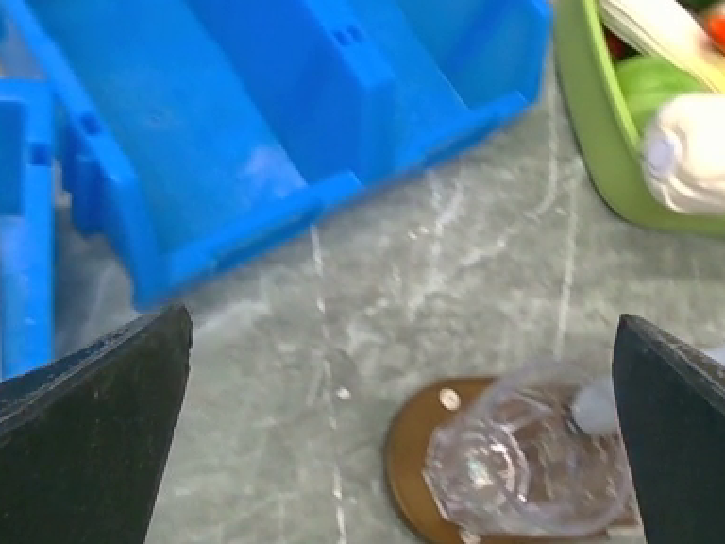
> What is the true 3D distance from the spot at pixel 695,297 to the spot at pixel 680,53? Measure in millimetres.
193
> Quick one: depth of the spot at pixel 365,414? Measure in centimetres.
44.8
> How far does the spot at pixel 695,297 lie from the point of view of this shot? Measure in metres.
0.576
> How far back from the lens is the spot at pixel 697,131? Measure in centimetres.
43.5
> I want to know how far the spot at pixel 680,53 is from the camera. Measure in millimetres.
539
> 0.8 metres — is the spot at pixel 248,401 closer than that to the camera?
Yes
